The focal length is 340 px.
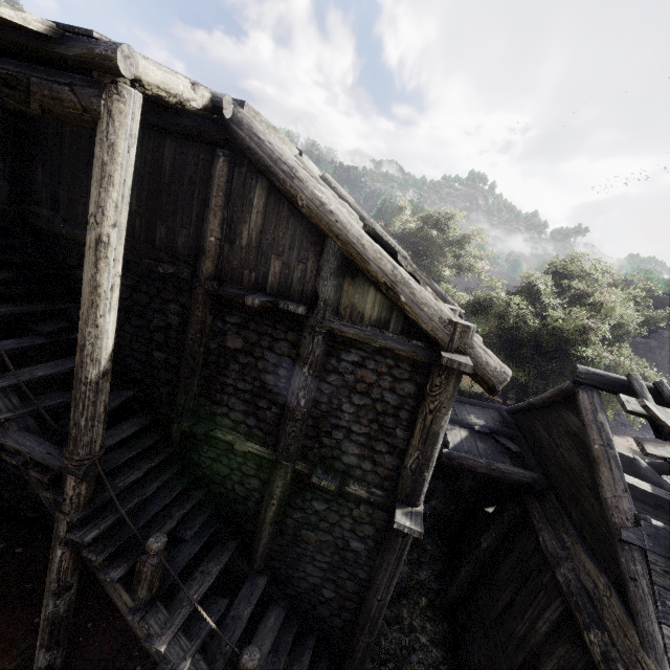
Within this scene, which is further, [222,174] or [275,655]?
[275,655]

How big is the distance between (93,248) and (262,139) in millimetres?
3205

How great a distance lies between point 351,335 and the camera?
5918 mm

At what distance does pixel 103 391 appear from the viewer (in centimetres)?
489

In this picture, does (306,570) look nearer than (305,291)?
No

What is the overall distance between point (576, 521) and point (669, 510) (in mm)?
5206

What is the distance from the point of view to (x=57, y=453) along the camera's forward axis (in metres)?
5.08

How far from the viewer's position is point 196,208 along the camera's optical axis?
6.30 meters

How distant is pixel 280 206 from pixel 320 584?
767cm

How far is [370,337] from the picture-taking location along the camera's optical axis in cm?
585

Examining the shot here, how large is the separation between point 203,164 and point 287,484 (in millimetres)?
6235

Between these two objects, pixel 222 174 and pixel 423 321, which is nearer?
pixel 423 321

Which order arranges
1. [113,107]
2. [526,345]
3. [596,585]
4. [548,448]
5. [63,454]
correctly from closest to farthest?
[113,107] < [63,454] < [596,585] < [548,448] < [526,345]

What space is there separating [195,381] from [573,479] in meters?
8.07

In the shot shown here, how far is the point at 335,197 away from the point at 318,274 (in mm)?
3147

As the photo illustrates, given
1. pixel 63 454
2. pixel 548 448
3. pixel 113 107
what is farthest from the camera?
pixel 548 448

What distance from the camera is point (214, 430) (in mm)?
6883

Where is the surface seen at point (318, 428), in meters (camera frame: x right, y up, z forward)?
(-0.31, -1.79, 6.40)

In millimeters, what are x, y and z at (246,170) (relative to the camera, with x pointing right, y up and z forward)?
(-1577, 2940, 5973)

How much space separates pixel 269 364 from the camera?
6.50 meters

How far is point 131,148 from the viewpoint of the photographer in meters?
4.24

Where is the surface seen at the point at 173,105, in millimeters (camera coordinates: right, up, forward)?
(-2318, 3293, 4801)

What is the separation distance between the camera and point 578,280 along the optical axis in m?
16.5
